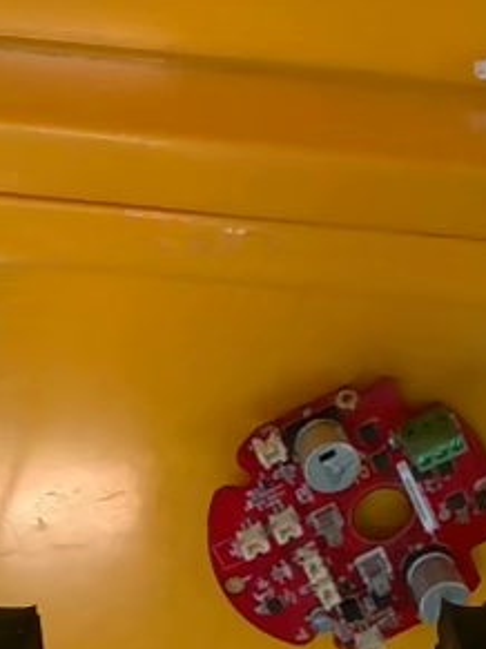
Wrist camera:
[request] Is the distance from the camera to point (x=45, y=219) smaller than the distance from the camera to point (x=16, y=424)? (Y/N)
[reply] Y
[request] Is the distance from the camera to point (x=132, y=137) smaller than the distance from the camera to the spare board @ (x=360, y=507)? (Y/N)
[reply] Y
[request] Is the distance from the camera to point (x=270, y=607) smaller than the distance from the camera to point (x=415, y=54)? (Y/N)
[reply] N
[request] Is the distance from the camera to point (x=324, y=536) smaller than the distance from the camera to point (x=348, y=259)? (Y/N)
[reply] N
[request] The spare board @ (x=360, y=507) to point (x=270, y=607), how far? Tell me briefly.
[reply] Straight-line distance, the spare board @ (x=360, y=507) to point (x=270, y=607): 4.2 cm.
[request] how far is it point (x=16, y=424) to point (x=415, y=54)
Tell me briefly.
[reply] Point (x=16, y=424) and point (x=415, y=54) are 16.0 cm apart.
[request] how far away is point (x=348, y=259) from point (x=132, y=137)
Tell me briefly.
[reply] The distance separating point (x=132, y=137) and point (x=348, y=259) is roughly 5.1 cm.
